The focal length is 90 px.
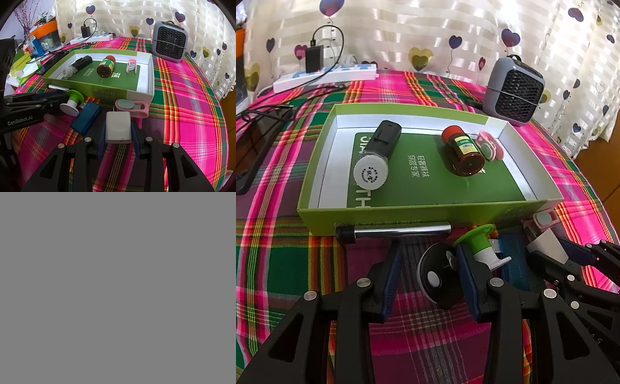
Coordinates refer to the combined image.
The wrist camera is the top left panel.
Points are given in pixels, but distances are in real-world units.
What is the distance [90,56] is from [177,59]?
272 mm

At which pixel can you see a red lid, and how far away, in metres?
[111, 58], 0.190 metres

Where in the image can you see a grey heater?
[169,41]

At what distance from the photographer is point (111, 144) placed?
0.11m

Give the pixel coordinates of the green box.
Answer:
[91,89]

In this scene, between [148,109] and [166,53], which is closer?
[148,109]

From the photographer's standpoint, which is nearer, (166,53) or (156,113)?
(156,113)

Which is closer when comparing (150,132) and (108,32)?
(150,132)

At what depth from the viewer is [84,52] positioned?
23.9 centimetres

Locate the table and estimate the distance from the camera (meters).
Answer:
(184, 121), 0.122 meters

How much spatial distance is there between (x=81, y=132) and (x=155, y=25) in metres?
0.33

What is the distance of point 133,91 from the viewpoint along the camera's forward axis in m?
0.12

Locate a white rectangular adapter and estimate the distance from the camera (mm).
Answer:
(118, 127), 105 mm

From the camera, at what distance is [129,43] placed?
1.175 feet

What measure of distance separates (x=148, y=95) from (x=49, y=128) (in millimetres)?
170

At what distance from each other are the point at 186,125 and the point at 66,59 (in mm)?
335

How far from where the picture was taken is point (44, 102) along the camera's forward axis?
89 mm

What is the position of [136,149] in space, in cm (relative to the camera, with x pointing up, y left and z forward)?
(-4.7, -1.8, 7.4)

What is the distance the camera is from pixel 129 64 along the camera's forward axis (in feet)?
0.62

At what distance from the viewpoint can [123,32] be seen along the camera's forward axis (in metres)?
0.43

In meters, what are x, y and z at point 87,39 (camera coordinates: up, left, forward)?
(0.323, 0.164, 0.400)

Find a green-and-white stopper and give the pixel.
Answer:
(73,102)

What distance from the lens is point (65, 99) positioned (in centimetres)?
13.0
